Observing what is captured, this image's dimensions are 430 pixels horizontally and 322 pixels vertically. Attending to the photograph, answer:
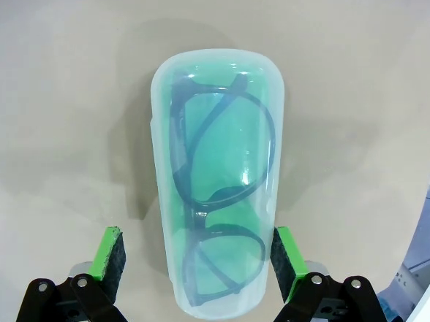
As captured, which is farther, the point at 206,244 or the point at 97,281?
the point at 206,244

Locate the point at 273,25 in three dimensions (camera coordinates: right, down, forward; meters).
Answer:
(0.031, -0.072, 0.126)

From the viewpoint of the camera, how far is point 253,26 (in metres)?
0.125

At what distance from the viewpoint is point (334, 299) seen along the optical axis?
8.4 cm

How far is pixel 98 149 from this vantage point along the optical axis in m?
0.140

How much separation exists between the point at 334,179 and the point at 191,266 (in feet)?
0.352

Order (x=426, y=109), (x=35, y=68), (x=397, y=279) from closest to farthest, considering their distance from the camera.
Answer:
(x=35, y=68), (x=426, y=109), (x=397, y=279)

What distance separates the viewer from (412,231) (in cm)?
19.9

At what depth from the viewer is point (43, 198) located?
14.6 cm

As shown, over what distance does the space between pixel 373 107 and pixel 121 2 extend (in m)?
0.162

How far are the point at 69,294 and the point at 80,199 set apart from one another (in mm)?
78

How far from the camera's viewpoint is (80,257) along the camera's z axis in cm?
16.5

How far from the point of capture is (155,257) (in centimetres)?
17.1

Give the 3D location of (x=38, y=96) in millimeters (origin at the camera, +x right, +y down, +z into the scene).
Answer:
(-101, -37, 124)

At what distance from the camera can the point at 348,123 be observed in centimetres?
15.1

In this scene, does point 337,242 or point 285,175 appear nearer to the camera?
point 285,175

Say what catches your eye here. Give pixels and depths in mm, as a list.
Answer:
- green case (215, 172): 114 mm

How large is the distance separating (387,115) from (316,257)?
0.120m
